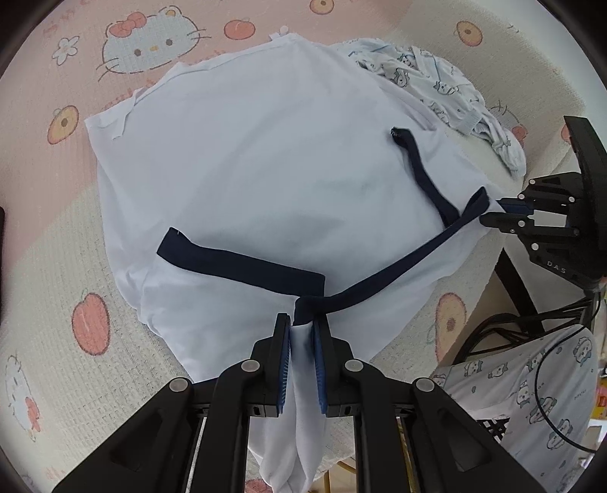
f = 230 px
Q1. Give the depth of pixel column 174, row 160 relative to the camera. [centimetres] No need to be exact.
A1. 19

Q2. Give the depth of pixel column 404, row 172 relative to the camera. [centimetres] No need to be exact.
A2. 20

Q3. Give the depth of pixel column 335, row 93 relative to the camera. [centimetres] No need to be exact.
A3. 23

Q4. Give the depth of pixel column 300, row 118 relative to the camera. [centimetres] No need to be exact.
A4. 21

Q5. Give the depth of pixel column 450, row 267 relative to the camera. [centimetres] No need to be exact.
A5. 18

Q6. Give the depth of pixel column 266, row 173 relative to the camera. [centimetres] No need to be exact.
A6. 19

